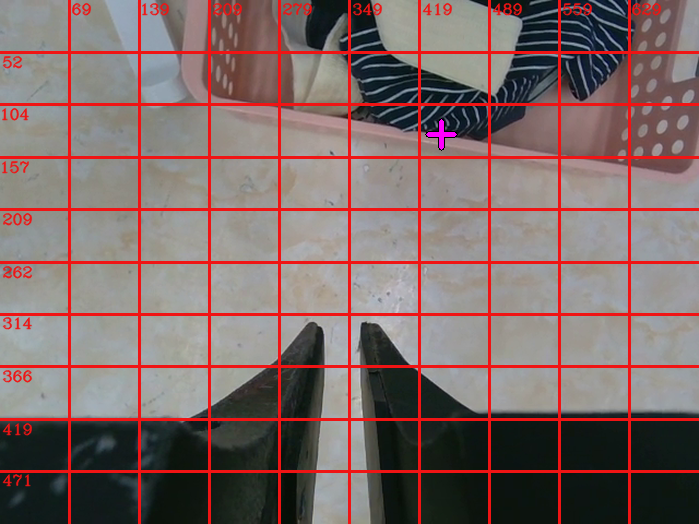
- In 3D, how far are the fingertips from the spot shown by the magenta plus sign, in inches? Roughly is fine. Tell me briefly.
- Around 6 inches, I'd say.
